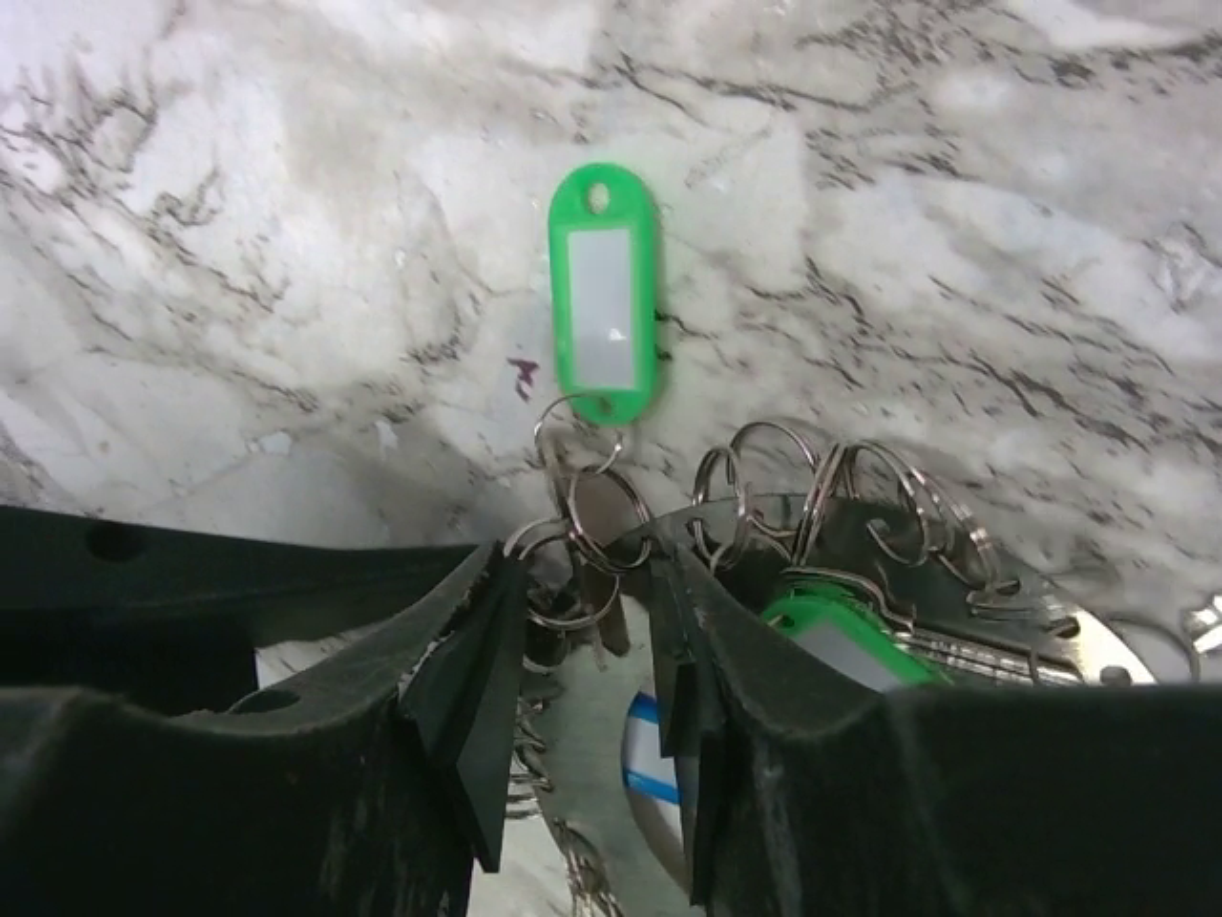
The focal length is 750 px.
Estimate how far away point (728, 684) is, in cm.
7.8
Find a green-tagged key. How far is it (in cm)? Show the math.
Location: (600, 218)
Opposite edges: (602, 165), (602, 423)
Span in pixels = 423 − 165 = 258 px
Physical span ≈ 4.8 cm
Distance from the camera = focal length × physical span / span in pixels = 750 × 4.8 / 258 = 14.0 cm
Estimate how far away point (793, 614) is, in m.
0.133
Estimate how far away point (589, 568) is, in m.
0.167
